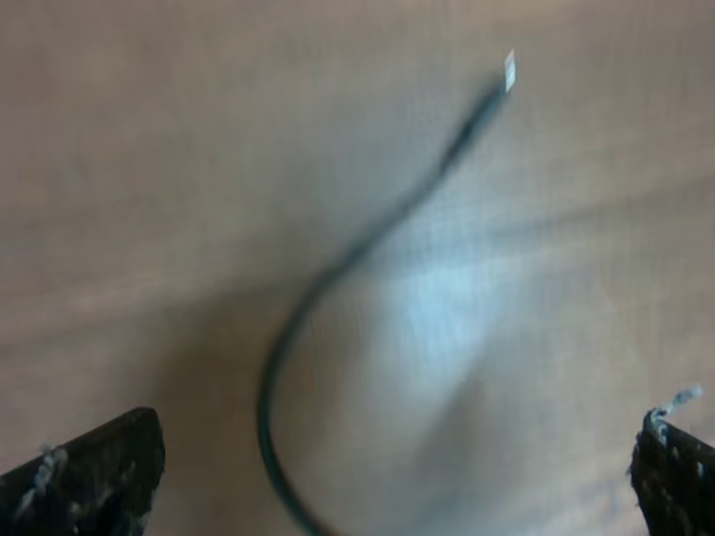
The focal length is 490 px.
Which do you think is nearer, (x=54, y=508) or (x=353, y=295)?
(x=54, y=508)

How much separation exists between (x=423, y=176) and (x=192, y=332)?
10.4cm

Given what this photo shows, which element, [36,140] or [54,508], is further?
[36,140]

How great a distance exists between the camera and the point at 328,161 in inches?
7.37

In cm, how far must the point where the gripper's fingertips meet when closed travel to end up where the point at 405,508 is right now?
9.7

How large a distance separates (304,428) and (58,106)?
151 millimetres

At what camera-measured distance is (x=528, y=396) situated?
0.581ft

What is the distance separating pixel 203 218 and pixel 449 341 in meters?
0.103

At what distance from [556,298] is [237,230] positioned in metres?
0.124

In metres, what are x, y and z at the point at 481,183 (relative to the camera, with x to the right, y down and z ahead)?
(0.049, -0.033, 0.185)

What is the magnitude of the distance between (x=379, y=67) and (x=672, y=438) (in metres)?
0.162

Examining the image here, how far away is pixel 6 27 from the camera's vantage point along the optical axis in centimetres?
19.4

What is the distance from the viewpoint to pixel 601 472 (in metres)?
0.174

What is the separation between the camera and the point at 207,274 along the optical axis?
0.184 metres

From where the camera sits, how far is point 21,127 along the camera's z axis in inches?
7.51

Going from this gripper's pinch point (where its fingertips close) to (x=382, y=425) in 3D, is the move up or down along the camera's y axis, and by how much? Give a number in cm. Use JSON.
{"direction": "down", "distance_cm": 2.4}

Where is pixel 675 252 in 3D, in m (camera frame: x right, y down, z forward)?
(0.127, -0.006, 0.181)

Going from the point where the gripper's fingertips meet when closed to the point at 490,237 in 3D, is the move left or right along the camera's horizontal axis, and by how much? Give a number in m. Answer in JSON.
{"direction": "right", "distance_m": 0.043}

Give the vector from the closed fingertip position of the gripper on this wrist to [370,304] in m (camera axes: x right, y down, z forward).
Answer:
(-0.004, -0.020, 0.087)

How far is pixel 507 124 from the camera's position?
0.187 metres

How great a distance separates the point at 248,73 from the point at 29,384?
0.138m

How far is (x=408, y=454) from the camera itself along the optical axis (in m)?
0.176

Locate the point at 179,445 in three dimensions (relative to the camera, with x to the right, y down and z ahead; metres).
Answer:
(-0.063, 0.064, 0.179)

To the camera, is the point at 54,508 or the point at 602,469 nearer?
the point at 54,508

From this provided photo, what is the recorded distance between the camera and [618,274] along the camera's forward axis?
180mm
